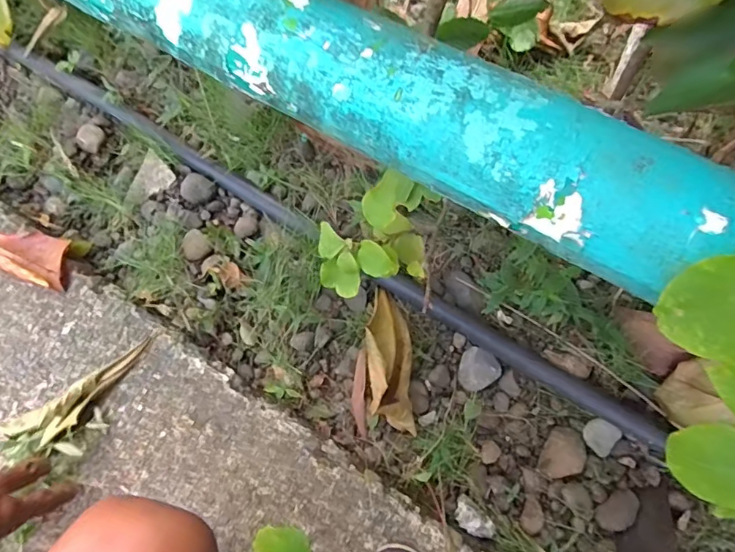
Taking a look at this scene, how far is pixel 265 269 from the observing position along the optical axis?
59.5 cm

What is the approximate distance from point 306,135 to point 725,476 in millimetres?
613

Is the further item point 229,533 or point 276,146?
point 276,146

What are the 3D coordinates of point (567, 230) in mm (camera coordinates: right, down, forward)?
(81, -18, 206)

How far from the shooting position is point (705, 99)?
267mm

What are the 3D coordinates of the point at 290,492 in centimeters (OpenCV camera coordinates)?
(-7.4, 21.0, 49.3)

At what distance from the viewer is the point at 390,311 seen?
1.882ft

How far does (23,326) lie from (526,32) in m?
0.753

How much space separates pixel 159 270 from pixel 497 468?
0.448m

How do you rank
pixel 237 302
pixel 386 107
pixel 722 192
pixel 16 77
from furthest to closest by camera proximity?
pixel 16 77 > pixel 237 302 > pixel 386 107 > pixel 722 192

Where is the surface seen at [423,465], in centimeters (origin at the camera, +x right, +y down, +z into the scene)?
(5.8, 19.6, 52.6)

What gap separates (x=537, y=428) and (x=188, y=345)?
0.398m

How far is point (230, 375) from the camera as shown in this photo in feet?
1.792

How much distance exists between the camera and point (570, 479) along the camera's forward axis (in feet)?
1.752

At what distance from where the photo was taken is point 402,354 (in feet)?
1.800

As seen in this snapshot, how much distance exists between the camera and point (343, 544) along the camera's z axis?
474 mm

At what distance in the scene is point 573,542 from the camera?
517 millimetres

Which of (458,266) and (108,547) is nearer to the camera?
(108,547)

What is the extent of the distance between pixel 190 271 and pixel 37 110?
375mm

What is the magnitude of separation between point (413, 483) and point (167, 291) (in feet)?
1.168

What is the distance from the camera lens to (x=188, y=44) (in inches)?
10.21

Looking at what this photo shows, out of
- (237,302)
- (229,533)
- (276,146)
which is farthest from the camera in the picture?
(276,146)

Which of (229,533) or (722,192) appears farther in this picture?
(229,533)
